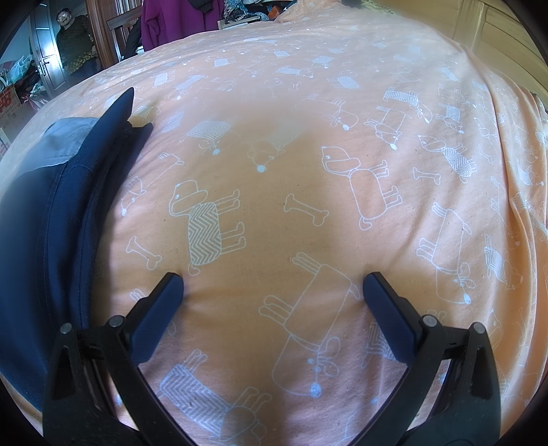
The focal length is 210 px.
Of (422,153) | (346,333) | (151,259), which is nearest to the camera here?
(346,333)

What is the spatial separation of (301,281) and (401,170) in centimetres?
9.8

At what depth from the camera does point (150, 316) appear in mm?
64

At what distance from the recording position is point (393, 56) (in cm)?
22.4

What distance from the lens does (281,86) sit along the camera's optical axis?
0.197m

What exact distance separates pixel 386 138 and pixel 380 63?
201mm

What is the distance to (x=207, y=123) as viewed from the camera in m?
0.164

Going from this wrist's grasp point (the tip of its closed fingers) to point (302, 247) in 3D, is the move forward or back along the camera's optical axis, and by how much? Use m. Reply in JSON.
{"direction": "back", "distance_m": 0.034}

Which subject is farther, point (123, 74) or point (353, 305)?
point (123, 74)

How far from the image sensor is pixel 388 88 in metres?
0.177

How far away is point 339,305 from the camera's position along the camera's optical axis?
81 millimetres

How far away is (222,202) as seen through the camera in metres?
0.112

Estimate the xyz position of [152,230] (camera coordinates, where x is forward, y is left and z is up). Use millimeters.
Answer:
(106, 67, -6)

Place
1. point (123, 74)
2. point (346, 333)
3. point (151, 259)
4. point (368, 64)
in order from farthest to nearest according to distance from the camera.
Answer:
1. point (123, 74)
2. point (368, 64)
3. point (151, 259)
4. point (346, 333)

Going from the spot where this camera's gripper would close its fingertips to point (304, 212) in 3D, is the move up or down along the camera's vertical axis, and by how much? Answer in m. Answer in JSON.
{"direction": "up", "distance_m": 0.040}

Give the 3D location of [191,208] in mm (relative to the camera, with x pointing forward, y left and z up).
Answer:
(112, 45, 6)

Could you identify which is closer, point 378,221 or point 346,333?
point 346,333

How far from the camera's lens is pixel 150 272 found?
92 mm

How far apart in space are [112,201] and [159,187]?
0.046 metres

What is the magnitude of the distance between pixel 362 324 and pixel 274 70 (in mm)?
284

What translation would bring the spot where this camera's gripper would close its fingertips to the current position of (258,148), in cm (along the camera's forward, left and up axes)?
(0.5, 1.0, 8.3)

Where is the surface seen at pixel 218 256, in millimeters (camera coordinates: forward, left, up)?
(96, 25, -17)

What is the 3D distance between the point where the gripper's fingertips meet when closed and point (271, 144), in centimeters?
8.7

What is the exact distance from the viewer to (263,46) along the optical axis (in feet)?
0.957

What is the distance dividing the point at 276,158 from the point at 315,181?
3.0 centimetres

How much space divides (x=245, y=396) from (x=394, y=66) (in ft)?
1.235

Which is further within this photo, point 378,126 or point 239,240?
point 378,126
